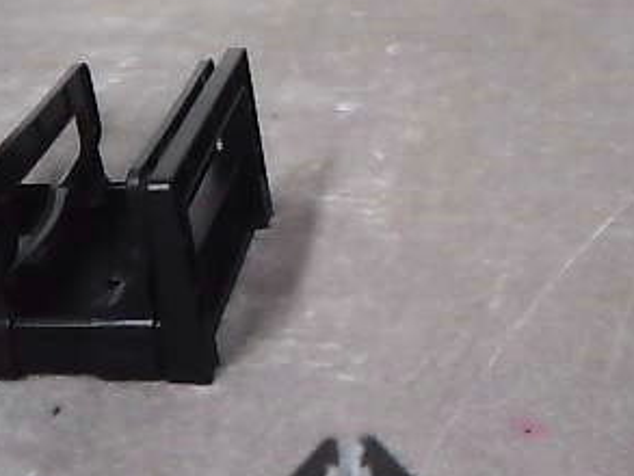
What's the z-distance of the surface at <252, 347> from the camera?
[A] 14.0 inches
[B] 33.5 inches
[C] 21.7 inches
[A] 14.0 inches
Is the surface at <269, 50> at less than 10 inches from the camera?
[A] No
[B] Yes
[A] No
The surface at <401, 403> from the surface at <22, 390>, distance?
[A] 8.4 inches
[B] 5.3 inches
[B] 5.3 inches
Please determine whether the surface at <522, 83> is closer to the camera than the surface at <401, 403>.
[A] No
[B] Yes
[A] No
